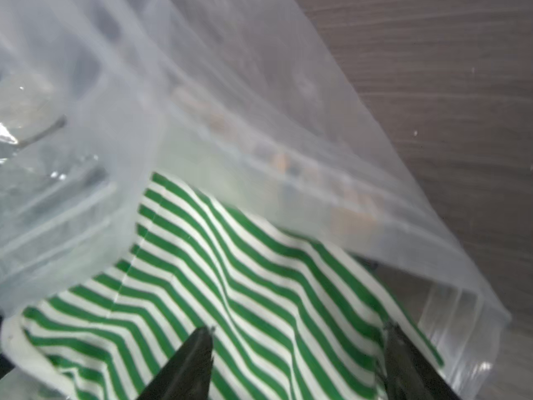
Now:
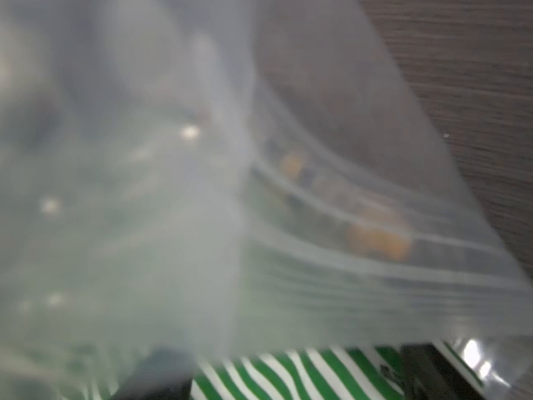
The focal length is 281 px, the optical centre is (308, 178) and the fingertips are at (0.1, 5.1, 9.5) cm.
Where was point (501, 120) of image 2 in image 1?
[459, 116]
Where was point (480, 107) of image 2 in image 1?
[441, 107]
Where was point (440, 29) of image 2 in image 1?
[402, 47]
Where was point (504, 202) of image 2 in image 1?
[468, 183]
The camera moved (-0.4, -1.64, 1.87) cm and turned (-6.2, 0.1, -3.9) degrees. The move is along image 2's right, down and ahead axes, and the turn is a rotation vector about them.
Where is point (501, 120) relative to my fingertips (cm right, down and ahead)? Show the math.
Same point in image 1: (459, 116)
Lens distortion: small
With the camera's turn undone = (459, 116) rotated by (6.2, -0.1, 3.9) degrees = (468, 94)
Parallax in x = 468 - 501 = -33 px
Pixels from centre = 468 - 308 = 160 px
Depth = (focal length · move right - pixels from centre · move ahead) / parallax = (281 · (-0.4) - 160 · 1.87) / (-33) = (-112.4 - 299.2) / (-33) = -411.6 / (-33) = 12.5 cm
Right of the camera ≈ 8.6 cm
Down from the camera ≈ -2.4 cm
From the fingertips = (right, down, depth) - fingertips = (8.6, -2.4, 12.5) - (0.1, 5.1, 9.5) = (8.5, -7.5, 3.0) cm
Between the fingers? no
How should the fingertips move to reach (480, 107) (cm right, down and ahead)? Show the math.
Same point in image 1: (441, 107)
Lens distortion: small
With the camera's turn undone = (441, 107) rotated by (6.2, -0.1, 3.9) degrees = (450, 83)
Parallax in x = 450 - 480 = -30 px
Pixels from centre = 450 - 308 = 142 px
Depth = (focal length · move right - pixels from centre · move ahead) / parallax = (281 · (-0.4) - 142 · 1.87) / (-30) = (-112.4 - 265.54) / (-30) = -377.94 / (-30) = 12.6 cm
Right of the camera ≈ 7.7 cm
Down from the camera ≈ -3.0 cm
From the fingertips = (right, down, depth) - fingertips = (7.7, -3.0, 12.6) - (0.1, 5.1, 9.5) = (7.6, -8.1, 3.1) cm
Between the fingers? no
